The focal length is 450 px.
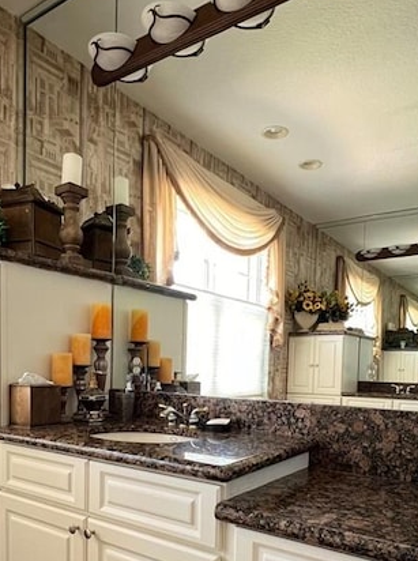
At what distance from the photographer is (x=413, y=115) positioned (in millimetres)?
1480

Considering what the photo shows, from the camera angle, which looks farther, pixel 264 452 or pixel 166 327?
pixel 166 327

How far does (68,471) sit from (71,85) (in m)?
1.97

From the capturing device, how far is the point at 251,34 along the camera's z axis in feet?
5.94

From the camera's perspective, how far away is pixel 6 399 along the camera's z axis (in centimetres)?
165

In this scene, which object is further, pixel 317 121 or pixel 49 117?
pixel 49 117

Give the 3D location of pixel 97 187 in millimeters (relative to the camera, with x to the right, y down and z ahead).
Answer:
(-540, -404, 2347)

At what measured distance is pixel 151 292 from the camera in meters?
1.99

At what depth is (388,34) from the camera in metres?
1.56

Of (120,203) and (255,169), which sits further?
(120,203)

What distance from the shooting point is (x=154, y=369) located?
6.29ft

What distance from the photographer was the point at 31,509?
1.35 meters

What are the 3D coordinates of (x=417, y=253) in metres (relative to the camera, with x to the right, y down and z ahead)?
(0.59, -0.05, 1.37)

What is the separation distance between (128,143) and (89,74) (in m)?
0.51

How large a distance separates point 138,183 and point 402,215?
1185 mm

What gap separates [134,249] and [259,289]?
2.22ft

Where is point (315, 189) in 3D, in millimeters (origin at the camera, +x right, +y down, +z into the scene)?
(349, -268, 1634)

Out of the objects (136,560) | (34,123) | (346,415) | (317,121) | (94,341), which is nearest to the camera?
(136,560)

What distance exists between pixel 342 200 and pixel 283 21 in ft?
2.12

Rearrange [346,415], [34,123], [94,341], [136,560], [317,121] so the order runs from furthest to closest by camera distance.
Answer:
[34,123], [94,341], [317,121], [346,415], [136,560]

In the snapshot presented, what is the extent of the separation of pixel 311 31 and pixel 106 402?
152 centimetres

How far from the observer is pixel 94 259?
7.12 feet

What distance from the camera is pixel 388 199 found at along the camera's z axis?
4.78ft
